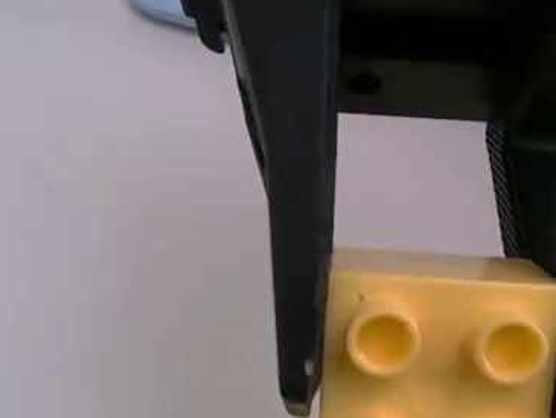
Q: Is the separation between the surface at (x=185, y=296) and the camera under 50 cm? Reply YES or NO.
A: YES
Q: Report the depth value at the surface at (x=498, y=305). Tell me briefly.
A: I'd estimate 7.5 cm.
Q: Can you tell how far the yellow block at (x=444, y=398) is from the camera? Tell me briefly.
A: It's about 7.6 cm away.
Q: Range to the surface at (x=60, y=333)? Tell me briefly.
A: That's 30.4 cm.
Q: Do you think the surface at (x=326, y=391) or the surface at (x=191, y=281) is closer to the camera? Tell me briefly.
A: The surface at (x=326, y=391) is closer to the camera.
